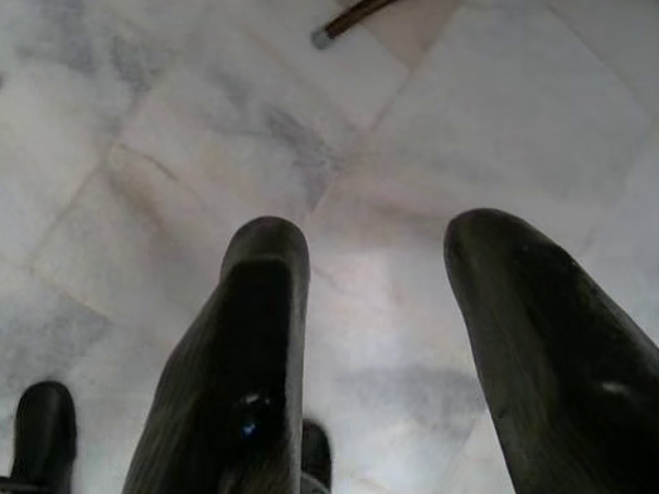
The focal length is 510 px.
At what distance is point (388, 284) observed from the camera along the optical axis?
66.7cm

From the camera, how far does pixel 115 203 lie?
656 millimetres

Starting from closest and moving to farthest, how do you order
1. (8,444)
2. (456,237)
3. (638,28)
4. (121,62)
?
(456,237)
(8,444)
(121,62)
(638,28)

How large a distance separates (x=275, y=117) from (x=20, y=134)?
1.118ft

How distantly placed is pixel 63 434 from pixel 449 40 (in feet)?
2.363

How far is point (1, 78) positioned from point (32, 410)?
440mm

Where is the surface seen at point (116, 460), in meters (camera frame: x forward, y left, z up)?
(0.614, 0.257, -0.258)

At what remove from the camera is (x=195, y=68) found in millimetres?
691

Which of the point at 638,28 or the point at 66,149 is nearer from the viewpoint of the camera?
the point at 66,149

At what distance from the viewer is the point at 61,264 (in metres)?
0.639

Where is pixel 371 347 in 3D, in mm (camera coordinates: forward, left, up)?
(655, -53, -127)

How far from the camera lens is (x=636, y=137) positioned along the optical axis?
2.397ft

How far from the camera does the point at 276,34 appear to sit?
0.706 m

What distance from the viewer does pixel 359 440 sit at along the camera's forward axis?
64.0 cm

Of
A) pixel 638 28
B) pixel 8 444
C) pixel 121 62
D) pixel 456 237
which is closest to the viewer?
pixel 456 237

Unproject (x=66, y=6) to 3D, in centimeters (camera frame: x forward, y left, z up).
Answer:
(69.6, 37.2, 33.9)

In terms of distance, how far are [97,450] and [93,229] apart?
10.68 inches

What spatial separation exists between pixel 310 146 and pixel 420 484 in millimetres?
449

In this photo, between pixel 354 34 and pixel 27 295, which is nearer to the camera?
pixel 27 295

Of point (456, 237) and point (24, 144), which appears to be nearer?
point (456, 237)

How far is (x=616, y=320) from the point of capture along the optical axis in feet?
0.215

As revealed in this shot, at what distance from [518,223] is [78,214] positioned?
667 mm

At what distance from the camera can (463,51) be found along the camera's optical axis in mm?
725
